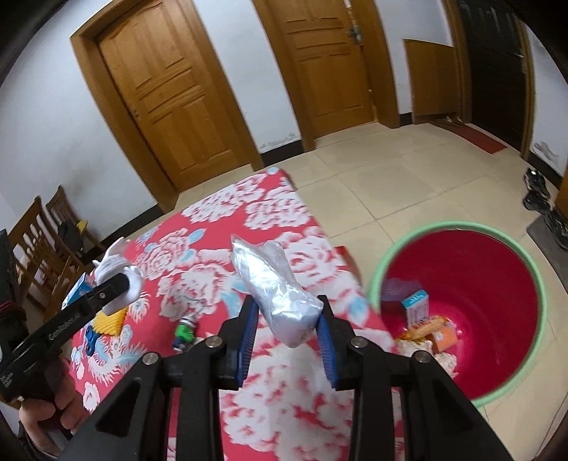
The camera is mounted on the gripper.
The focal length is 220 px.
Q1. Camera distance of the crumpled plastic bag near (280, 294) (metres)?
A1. ~0.107 metres

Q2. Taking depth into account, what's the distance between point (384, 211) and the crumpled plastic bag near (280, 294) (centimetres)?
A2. ~105.2 centimetres

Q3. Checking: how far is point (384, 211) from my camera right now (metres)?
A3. ~1.010 metres

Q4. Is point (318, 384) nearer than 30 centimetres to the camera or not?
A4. yes

